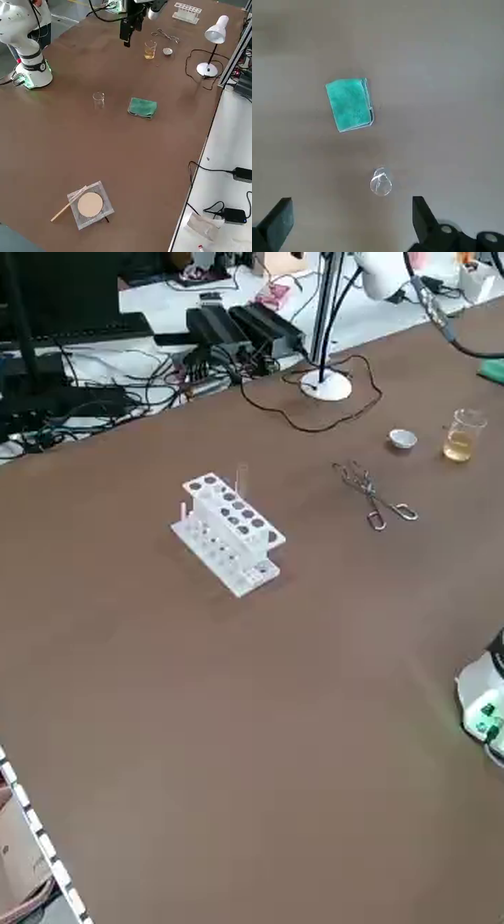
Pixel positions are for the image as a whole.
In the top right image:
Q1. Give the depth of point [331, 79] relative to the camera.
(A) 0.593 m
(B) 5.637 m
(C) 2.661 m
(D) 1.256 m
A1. A

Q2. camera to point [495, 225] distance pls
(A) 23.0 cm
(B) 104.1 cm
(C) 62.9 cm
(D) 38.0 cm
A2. C

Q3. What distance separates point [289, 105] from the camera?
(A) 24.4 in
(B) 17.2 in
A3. A

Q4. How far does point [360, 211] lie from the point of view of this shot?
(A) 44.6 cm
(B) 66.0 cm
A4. B

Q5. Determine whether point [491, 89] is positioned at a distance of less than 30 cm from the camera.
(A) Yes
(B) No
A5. B

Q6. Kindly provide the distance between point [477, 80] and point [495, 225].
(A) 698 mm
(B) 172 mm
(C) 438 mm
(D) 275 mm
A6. C

